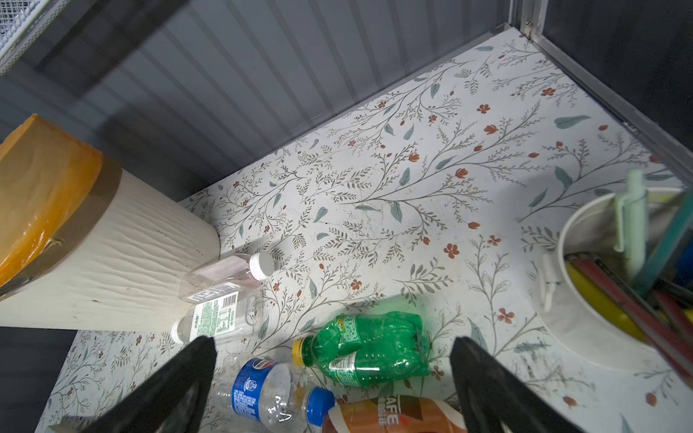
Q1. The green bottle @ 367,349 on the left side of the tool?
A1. no

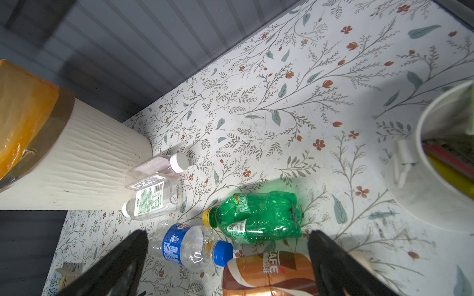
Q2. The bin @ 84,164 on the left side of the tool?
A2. yes

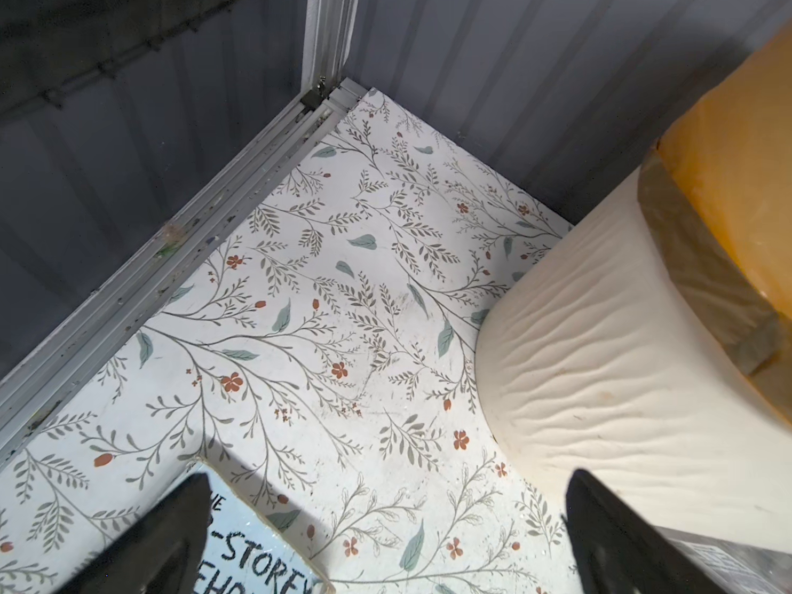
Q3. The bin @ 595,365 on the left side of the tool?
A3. no

